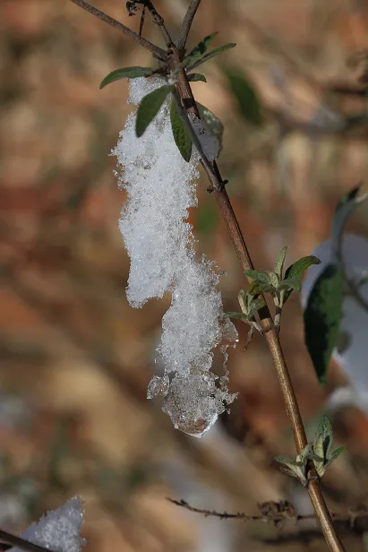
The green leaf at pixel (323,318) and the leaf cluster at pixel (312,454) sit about 0.093 m from each other.
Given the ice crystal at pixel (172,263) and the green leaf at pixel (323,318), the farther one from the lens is the green leaf.
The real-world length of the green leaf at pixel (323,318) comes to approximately 0.042 m.
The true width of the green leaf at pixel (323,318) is 0.013 m.
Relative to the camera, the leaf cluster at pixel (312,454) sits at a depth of 0.239 m.
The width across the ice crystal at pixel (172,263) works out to 0.024 m.
